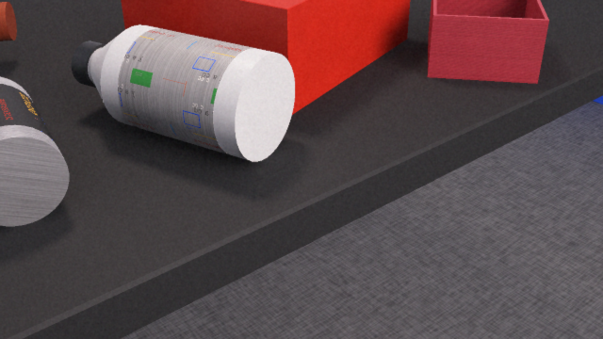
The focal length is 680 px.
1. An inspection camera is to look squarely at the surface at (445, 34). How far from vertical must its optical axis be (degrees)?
90 deg
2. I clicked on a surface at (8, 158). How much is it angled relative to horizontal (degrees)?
90 deg
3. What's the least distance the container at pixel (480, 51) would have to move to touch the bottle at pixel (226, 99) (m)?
0.137 metres
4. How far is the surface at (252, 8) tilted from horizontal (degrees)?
89 deg
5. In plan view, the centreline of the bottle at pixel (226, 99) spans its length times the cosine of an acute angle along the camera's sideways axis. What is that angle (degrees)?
30 deg
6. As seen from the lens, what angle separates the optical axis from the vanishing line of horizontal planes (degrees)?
31 deg
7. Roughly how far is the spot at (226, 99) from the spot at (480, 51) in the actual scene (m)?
0.223 metres
